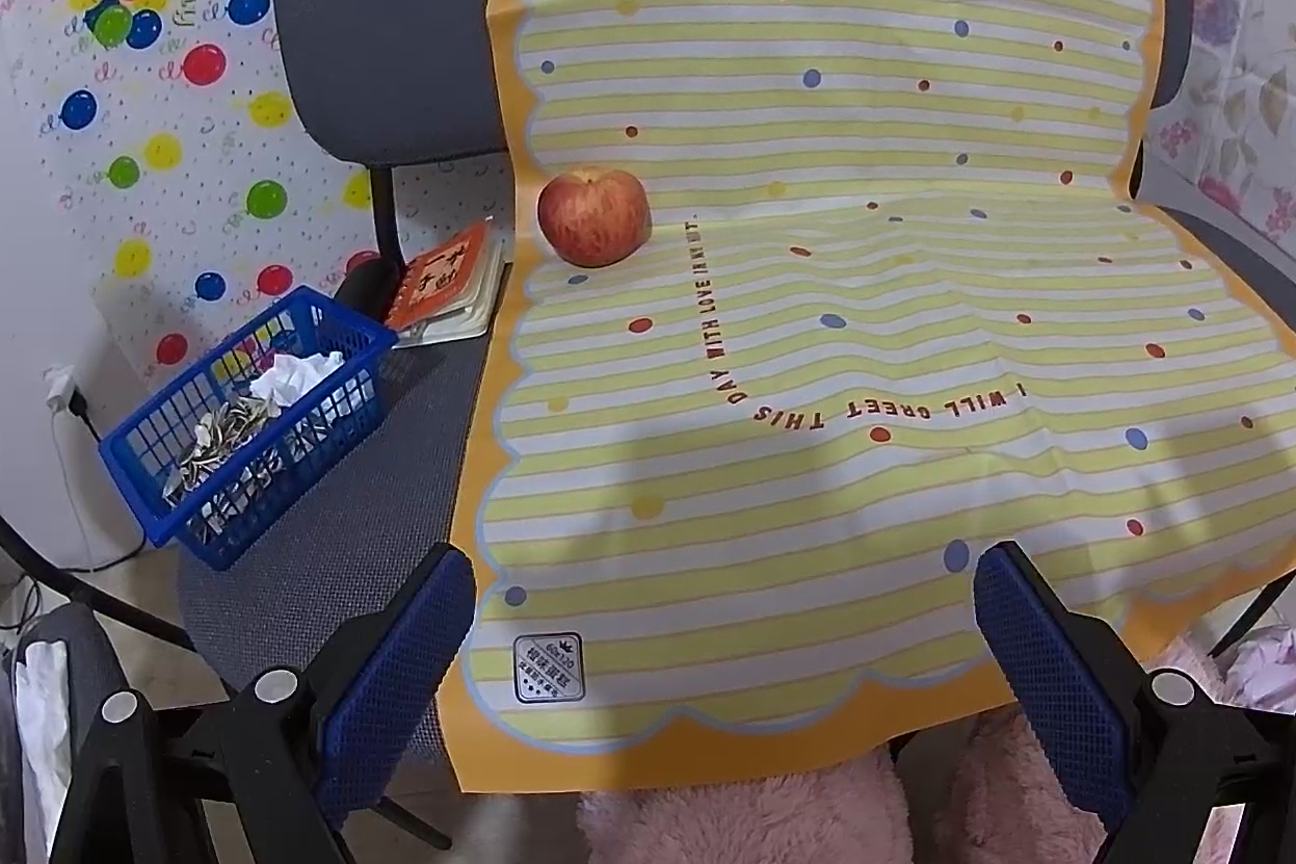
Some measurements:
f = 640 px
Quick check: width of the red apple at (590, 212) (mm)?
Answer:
Approximately 80 mm
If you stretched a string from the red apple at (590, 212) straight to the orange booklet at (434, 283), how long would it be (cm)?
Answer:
Approximately 12.1 cm
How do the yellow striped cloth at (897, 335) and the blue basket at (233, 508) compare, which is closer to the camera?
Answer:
The blue basket
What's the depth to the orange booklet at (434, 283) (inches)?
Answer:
Approximately 16.3 in
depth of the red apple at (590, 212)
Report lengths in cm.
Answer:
Approximately 41.8 cm
